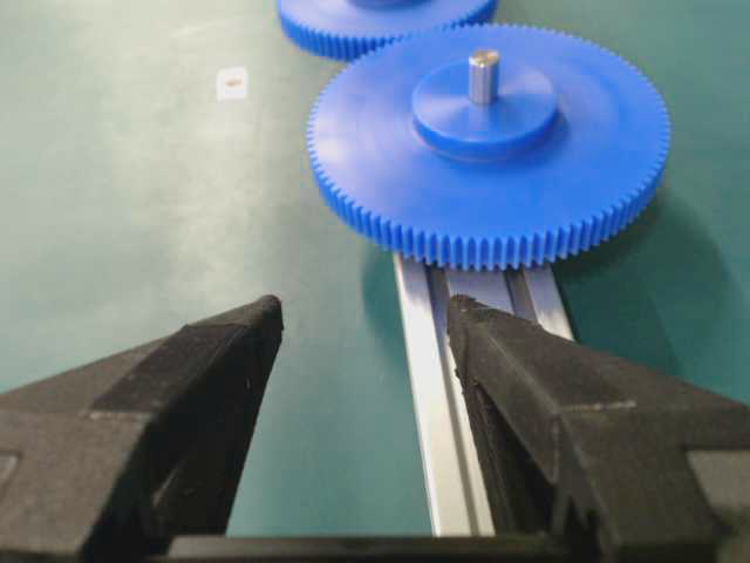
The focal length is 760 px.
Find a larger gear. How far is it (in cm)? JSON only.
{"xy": [527, 178], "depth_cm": 29.8}
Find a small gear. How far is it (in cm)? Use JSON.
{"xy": [340, 29], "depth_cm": 38.5}
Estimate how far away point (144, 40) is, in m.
0.507
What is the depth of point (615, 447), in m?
0.080
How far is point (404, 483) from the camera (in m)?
0.273
